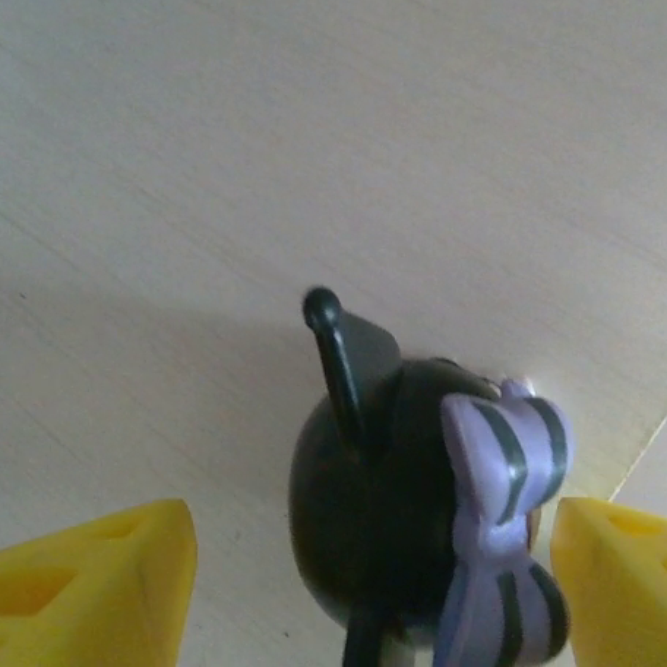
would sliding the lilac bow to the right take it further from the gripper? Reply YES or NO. YES.
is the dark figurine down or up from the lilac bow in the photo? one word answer Up.
